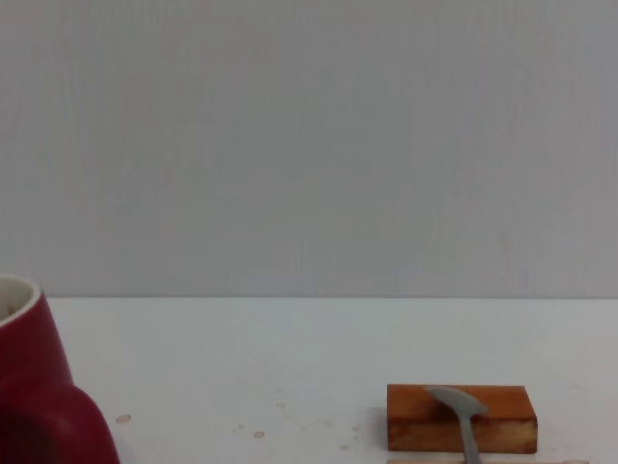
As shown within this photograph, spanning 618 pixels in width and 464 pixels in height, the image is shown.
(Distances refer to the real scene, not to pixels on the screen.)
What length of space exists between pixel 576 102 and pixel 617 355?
0.484 feet

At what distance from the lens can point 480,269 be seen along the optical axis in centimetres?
43.5

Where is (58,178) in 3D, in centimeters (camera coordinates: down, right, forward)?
(-3.5, -16.3, 44.6)

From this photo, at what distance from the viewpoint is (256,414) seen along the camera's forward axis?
0.314 metres

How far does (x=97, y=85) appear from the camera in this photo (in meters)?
0.423

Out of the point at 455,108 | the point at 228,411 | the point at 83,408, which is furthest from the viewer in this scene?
the point at 455,108

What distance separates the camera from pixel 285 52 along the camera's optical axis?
40.4cm

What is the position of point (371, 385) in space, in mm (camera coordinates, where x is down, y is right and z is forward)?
(76, 31, 335)

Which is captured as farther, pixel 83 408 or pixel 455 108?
pixel 455 108

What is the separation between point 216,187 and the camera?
43.6cm

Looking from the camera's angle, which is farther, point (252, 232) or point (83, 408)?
point (252, 232)

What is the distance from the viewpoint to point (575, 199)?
1.362ft

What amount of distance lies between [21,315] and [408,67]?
26.9 cm

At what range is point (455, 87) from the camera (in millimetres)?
401

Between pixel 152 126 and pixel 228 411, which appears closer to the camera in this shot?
pixel 228 411

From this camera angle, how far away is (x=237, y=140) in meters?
0.425

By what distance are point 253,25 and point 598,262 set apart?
0.260 m

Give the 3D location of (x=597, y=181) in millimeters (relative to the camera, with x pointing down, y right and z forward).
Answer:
(-31, 177, 411)

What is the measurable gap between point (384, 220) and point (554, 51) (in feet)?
0.466

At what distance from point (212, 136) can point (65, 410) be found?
0.260m

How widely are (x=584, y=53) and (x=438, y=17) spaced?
0.087m

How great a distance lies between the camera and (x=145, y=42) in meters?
0.411

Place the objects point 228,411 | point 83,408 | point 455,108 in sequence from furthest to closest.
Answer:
point 455,108, point 228,411, point 83,408
